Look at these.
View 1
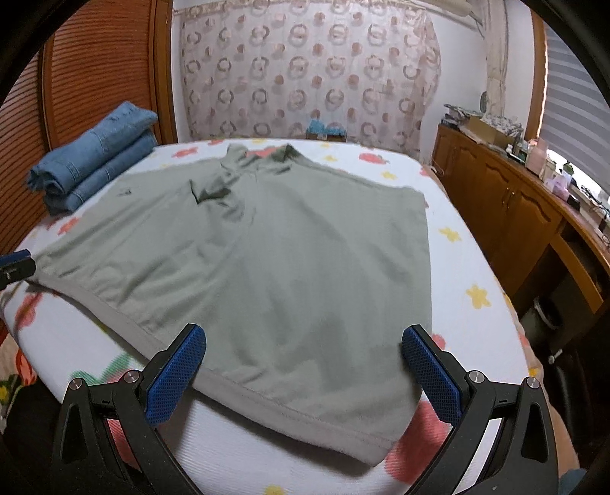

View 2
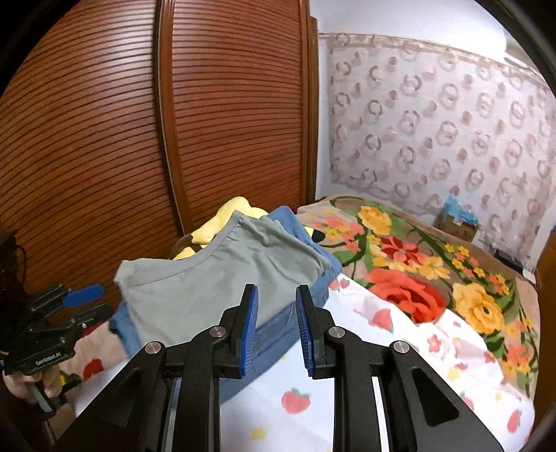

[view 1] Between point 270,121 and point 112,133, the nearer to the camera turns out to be point 112,133.
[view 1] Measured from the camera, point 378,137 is six feet away.
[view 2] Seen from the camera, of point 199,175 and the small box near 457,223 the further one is the small box near 457,223.
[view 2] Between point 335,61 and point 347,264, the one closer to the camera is point 347,264.
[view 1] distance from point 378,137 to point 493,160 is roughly three feet
